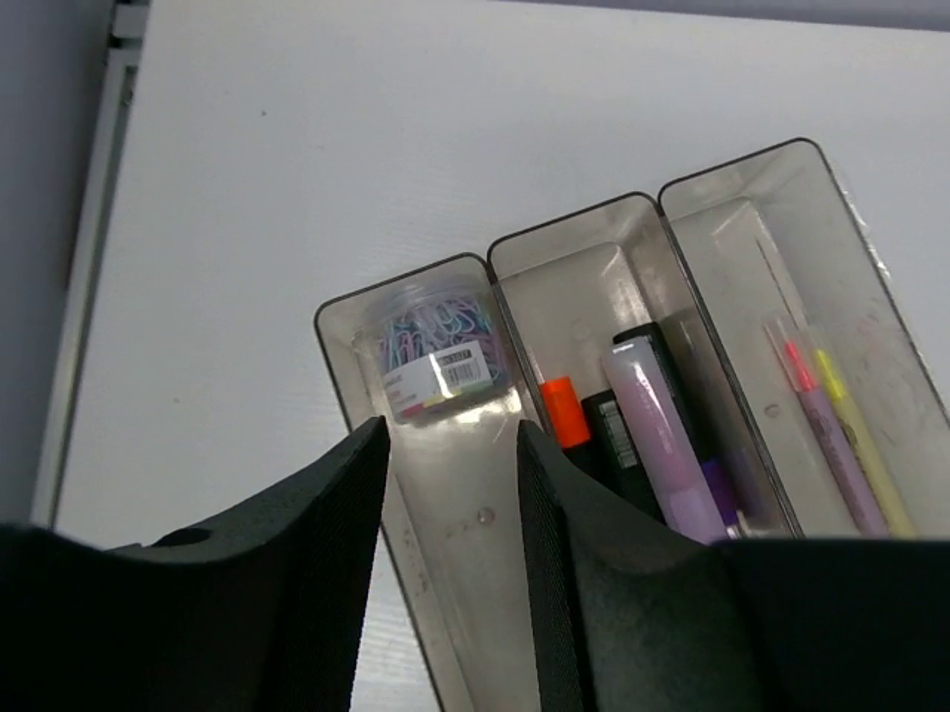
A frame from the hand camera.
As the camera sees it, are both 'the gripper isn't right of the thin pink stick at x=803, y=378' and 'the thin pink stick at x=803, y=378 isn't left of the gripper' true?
Yes.
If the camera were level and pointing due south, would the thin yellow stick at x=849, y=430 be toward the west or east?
West.
